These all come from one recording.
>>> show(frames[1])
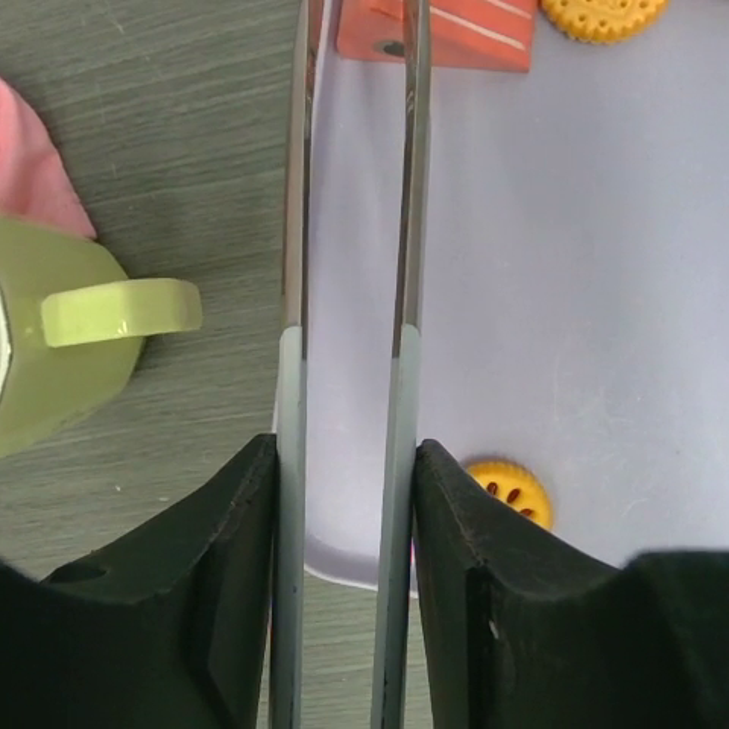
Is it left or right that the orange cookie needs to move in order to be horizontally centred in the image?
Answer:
left
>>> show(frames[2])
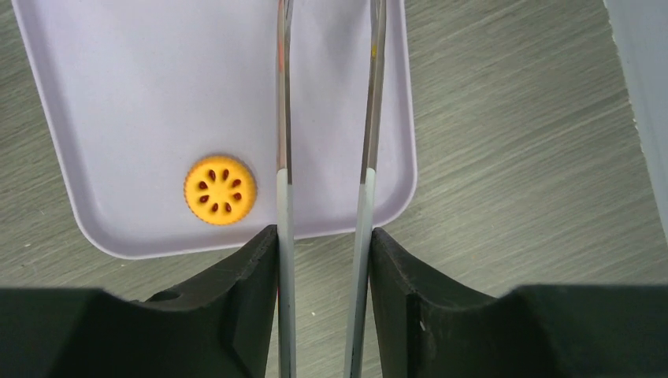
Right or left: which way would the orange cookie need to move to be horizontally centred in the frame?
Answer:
right
